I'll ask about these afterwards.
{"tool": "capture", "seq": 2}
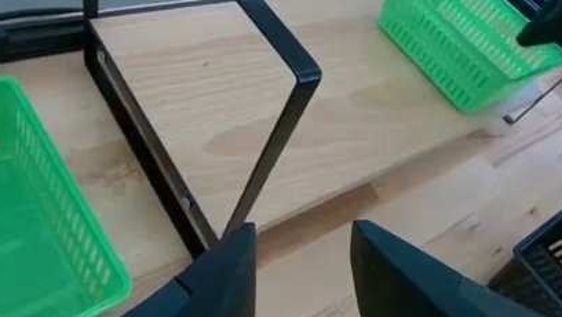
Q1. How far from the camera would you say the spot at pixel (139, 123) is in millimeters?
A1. 303 millimeters

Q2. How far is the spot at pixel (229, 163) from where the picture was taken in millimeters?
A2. 293 millimeters

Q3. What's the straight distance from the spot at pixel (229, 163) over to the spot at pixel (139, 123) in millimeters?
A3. 69 millimeters

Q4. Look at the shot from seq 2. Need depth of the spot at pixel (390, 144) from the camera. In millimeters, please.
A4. 354 millimeters

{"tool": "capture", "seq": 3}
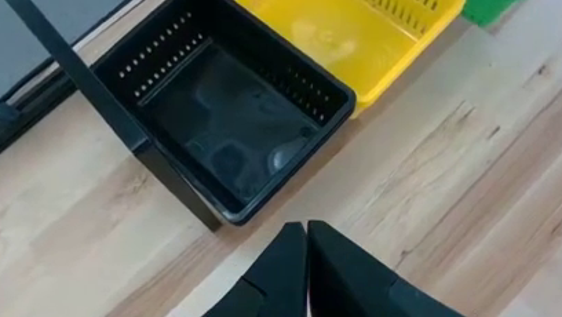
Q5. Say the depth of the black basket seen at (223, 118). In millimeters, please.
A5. 381 millimeters

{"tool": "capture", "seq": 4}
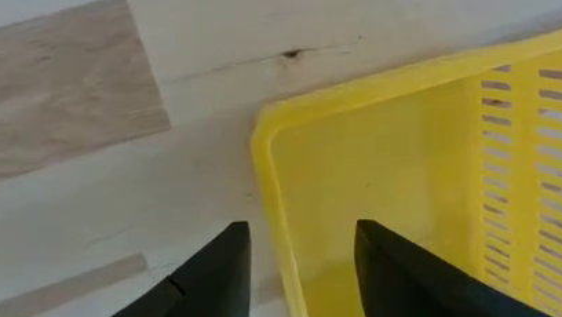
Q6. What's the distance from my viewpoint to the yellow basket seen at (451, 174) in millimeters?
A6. 200 millimeters

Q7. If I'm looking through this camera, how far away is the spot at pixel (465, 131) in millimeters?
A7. 193 millimeters

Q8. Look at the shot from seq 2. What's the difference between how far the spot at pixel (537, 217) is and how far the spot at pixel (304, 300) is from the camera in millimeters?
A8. 131 millimeters

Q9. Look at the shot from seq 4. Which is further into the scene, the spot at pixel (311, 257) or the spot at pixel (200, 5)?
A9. the spot at pixel (311, 257)

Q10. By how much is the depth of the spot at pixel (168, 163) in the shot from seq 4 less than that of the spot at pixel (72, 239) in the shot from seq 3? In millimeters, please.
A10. 219 millimeters

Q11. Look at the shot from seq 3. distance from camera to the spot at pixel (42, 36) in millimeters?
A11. 281 millimeters

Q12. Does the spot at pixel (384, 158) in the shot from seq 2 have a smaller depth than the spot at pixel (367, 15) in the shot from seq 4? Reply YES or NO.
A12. NO

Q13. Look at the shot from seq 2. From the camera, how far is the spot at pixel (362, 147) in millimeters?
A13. 342 millimeters

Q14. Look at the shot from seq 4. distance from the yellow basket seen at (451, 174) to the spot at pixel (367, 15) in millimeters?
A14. 81 millimeters

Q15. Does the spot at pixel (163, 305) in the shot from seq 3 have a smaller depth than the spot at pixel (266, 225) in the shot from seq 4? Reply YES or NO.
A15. NO

